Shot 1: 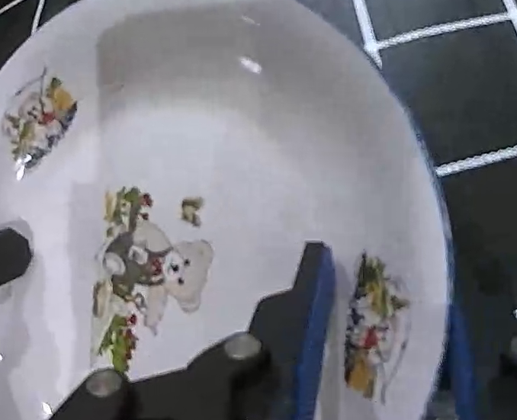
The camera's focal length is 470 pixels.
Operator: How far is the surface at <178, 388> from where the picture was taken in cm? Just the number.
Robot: 7.9
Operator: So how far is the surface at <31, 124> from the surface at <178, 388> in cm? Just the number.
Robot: 13.0
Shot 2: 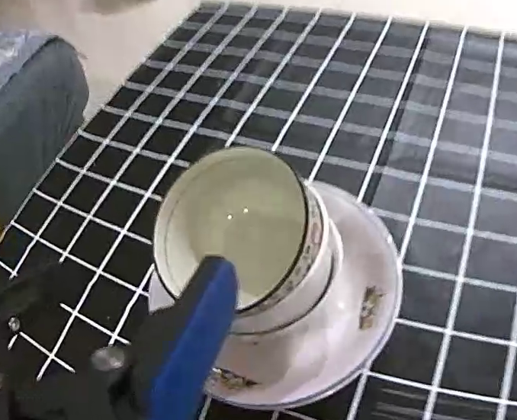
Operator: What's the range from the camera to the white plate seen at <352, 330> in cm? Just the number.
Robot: 32.1
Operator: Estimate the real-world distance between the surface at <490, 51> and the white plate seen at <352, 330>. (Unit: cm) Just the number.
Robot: 40.6
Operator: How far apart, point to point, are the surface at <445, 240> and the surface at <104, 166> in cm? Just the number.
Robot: 37.2
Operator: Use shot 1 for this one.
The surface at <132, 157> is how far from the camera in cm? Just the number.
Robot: 16.1
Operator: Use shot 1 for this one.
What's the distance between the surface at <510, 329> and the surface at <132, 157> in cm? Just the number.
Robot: 13.0
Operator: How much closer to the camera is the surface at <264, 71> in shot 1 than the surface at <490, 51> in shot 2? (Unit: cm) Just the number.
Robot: 37.1
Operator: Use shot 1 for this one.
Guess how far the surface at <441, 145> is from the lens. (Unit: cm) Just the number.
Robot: 13.4
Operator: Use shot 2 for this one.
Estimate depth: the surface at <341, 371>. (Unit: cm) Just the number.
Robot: 28.9
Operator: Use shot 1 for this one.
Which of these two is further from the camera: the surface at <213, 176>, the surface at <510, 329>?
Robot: surface at <213, 176>
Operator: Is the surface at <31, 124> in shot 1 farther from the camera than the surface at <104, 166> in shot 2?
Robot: no
